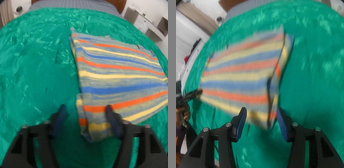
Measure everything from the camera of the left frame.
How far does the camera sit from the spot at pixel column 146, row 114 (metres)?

0.122 metres.

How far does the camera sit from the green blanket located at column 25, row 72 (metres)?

0.123 metres.

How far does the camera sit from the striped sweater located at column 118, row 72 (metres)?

0.156 metres.

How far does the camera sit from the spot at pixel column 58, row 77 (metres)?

0.130 metres.

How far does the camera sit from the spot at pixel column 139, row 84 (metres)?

0.152 metres.

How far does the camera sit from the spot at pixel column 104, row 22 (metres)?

0.340 metres.

